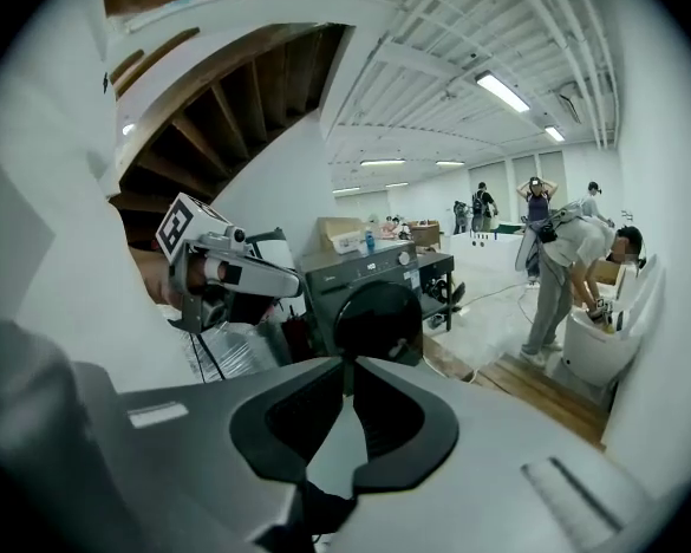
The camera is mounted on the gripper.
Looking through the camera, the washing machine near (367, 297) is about 83.7 cm away.
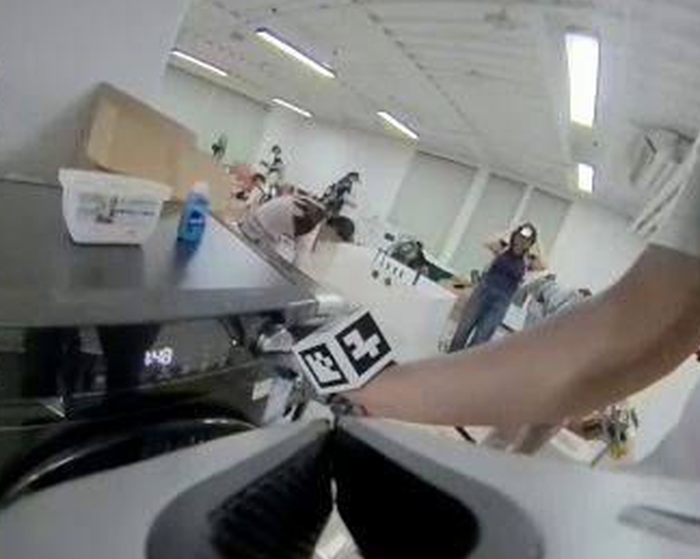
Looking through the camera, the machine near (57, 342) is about 24.8 cm away.
